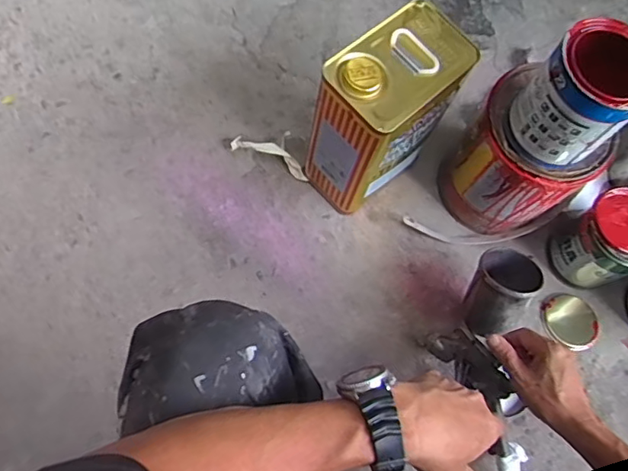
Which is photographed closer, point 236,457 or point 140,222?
point 236,457

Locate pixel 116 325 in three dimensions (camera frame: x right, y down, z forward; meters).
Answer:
(-0.272, 0.125, 0.764)

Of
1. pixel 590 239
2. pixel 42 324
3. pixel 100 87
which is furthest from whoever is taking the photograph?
pixel 100 87

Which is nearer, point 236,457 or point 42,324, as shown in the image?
point 236,457

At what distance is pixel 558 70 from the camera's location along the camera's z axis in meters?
0.509

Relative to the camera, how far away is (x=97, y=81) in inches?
33.54

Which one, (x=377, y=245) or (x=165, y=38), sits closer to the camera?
(x=377, y=245)

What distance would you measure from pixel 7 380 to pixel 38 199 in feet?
0.843

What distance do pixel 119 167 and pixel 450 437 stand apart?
0.632 meters

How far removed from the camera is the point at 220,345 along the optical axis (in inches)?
16.04

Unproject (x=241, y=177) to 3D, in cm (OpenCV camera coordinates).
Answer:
(-10.7, -8.6, 81.0)

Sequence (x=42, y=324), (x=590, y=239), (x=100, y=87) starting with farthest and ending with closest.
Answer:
(x=100, y=87) → (x=42, y=324) → (x=590, y=239)

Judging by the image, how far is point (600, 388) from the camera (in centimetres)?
71.8

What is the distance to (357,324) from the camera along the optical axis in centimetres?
76.5

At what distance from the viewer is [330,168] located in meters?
0.701

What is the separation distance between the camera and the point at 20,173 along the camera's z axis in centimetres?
82.8

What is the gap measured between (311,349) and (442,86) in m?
0.389

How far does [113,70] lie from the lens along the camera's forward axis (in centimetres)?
85.4

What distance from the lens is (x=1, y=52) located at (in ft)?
2.861

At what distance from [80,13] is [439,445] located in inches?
33.15

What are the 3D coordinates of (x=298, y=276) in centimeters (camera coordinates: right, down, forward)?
(-2.2, 5.8, 77.5)

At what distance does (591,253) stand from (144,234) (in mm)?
617

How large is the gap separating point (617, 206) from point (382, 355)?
36.5 cm
